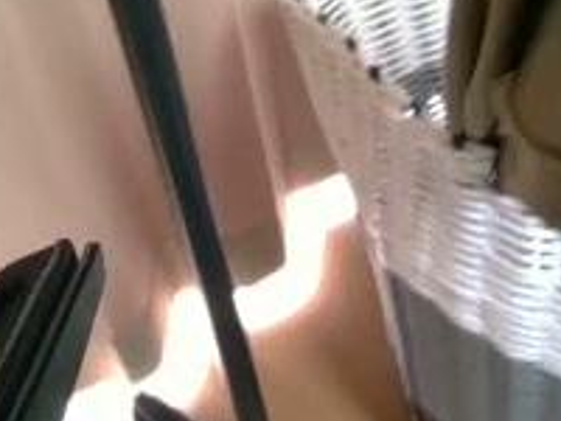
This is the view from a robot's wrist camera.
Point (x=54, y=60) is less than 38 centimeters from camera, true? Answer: No.
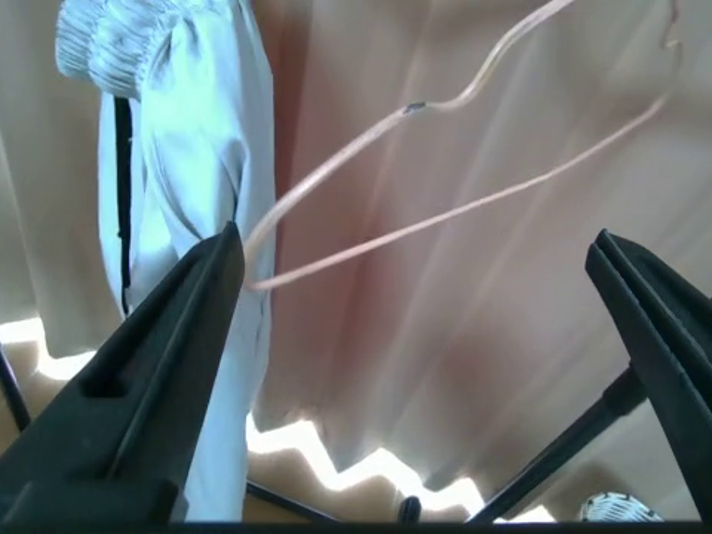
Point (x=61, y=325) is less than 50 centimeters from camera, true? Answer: No.
